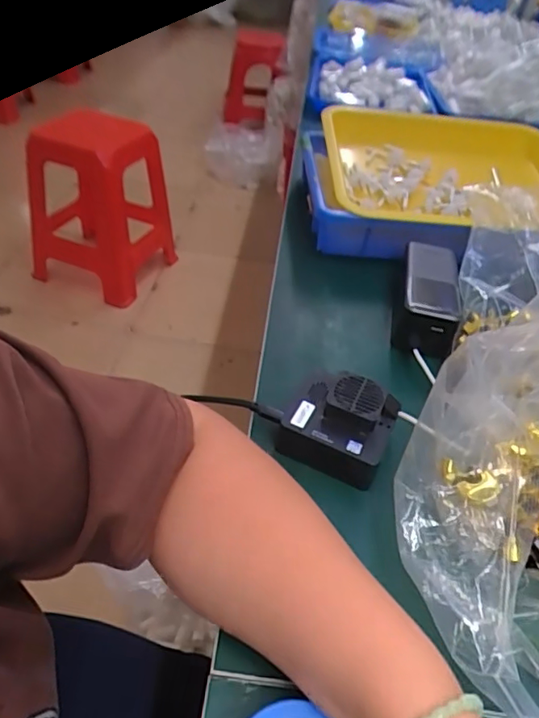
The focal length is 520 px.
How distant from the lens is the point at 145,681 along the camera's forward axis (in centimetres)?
51.4

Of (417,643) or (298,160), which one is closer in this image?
(417,643)

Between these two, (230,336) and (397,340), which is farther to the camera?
(230,336)

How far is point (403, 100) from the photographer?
1.00 metres

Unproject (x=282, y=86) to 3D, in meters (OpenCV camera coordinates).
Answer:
(0.060, -1.221, 2.326)

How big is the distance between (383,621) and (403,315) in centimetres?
33.7

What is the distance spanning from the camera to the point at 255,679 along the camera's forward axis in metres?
0.29

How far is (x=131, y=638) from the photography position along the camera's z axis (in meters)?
0.52

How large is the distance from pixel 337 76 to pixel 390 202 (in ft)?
2.12

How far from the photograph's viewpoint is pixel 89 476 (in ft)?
0.84

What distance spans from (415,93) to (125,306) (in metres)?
1.07

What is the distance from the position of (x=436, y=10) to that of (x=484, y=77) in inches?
31.62

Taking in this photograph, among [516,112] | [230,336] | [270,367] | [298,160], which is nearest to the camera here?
[270,367]

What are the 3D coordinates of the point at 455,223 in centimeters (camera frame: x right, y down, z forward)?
(20.9, -15.3, 58.2)

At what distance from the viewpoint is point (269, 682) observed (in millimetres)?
285

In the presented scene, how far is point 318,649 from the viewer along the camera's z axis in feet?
0.76

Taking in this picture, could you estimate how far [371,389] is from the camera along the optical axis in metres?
0.40

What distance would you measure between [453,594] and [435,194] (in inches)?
18.34

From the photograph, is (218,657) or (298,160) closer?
(218,657)

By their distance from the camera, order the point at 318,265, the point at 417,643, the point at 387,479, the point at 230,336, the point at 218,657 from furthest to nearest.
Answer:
the point at 230,336 → the point at 318,265 → the point at 387,479 → the point at 218,657 → the point at 417,643

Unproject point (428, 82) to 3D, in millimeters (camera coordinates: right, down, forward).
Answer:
(346, -603, 1132)

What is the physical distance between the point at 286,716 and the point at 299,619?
0.185 feet

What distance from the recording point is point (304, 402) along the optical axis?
0.40 meters
